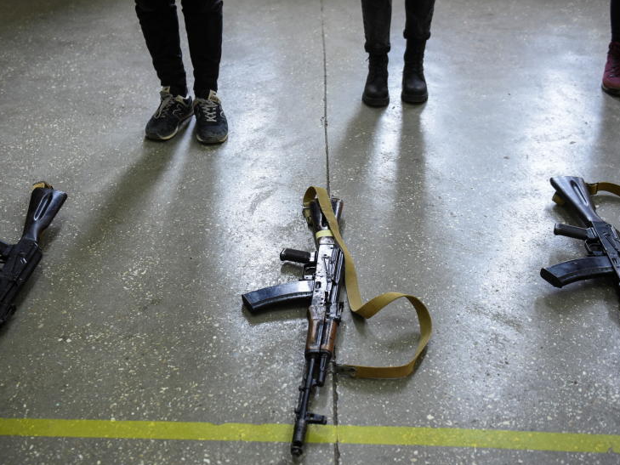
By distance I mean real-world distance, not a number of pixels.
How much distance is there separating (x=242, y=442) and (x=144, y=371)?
38 cm

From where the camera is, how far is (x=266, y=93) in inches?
121

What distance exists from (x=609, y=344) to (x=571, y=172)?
958mm

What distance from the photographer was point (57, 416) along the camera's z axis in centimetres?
153

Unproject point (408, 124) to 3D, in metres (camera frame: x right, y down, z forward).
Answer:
(0.47, -0.51, 2.81)

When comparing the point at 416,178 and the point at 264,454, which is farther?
the point at 416,178

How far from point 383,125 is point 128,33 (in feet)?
6.18

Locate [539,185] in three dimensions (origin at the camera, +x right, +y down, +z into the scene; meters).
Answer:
(0.94, -0.19, 2.42)

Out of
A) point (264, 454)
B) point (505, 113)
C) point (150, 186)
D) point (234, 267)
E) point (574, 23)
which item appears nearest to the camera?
point (264, 454)

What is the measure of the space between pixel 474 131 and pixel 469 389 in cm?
151

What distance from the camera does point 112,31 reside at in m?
3.71

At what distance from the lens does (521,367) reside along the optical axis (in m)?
1.68

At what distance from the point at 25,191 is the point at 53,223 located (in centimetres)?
26

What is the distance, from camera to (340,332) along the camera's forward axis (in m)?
1.77

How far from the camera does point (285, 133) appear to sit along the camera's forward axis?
2742mm

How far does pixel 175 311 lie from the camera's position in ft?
6.07

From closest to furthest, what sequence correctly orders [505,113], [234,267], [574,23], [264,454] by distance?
[264,454], [234,267], [505,113], [574,23]

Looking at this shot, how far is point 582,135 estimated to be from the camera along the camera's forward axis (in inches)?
107

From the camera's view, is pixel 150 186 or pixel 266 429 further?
pixel 150 186

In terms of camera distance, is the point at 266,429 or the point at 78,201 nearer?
the point at 266,429

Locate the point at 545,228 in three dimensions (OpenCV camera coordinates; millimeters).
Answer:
(873, -15, 2201)

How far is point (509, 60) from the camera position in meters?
3.37

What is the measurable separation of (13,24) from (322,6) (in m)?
2.05
